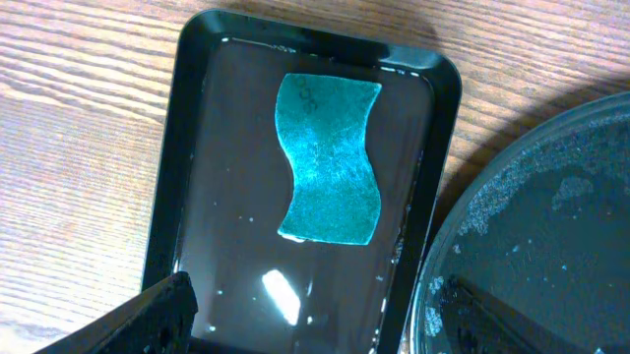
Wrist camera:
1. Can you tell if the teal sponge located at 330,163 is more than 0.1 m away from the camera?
Yes
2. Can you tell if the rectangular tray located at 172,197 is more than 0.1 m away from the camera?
Yes
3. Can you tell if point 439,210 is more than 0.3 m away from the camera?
No
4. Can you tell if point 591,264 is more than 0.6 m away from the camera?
No
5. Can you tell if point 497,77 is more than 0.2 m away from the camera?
Yes
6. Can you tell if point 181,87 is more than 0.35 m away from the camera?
No
